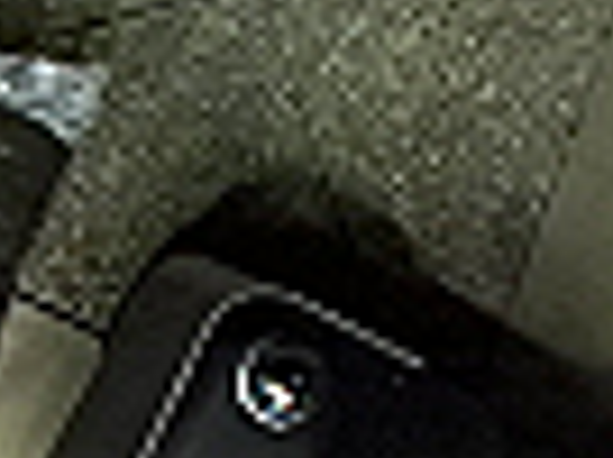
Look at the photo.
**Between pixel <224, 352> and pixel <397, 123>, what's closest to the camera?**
Pixel <224, 352>

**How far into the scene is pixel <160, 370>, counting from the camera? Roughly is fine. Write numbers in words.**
Twenty-one inches

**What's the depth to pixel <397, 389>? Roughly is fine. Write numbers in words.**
Twenty-four inches

